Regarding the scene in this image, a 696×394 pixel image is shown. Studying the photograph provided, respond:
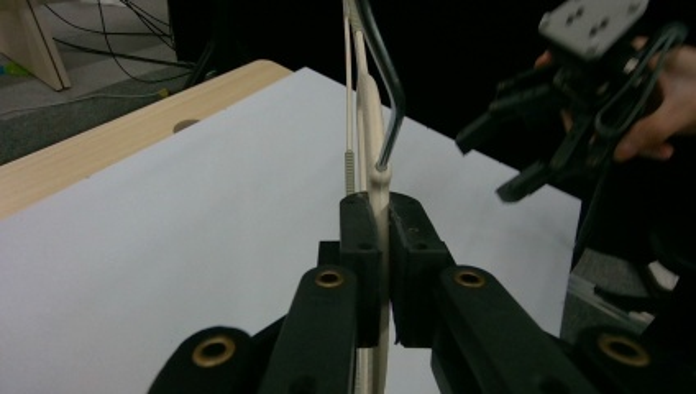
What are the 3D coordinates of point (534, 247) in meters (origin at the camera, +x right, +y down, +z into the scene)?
(0.231, 0.062, 0.441)

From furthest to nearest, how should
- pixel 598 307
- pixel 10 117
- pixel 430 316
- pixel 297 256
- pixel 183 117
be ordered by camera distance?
pixel 10 117, pixel 598 307, pixel 183 117, pixel 297 256, pixel 430 316

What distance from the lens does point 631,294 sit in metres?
1.15

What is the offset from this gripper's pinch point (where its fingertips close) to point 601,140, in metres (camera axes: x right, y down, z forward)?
(0.175, -0.049, 0.144)

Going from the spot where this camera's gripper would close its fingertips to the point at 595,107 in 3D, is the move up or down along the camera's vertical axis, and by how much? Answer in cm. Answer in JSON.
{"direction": "up", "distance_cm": 7.5}

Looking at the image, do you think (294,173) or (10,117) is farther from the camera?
(10,117)

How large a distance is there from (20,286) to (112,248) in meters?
0.07

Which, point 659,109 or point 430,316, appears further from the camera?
point 659,109

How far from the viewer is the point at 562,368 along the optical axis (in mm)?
50

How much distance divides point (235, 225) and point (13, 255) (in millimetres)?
188

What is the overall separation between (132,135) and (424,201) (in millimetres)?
395

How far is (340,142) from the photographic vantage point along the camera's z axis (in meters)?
0.51

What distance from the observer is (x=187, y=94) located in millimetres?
554

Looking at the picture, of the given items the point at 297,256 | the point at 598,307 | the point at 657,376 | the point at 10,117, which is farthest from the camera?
the point at 10,117

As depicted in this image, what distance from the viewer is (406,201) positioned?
11.0cm

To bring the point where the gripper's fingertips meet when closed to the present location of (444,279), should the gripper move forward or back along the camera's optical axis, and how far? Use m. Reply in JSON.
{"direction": "back", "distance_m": 0.041}

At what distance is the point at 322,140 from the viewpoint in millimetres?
504

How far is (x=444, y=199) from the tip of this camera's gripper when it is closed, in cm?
37.4

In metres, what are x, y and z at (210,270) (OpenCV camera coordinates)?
(-0.130, 0.069, 0.337)

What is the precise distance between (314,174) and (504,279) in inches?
10.05

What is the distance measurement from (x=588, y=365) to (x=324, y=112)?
529mm

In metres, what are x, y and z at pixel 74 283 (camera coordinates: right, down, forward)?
(-0.235, 0.074, 0.304)

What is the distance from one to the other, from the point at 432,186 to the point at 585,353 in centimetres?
43.4

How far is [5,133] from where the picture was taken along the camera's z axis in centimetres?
124.1

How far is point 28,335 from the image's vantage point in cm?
27.1

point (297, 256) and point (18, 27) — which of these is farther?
point (18, 27)

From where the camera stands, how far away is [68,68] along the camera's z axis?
1556mm
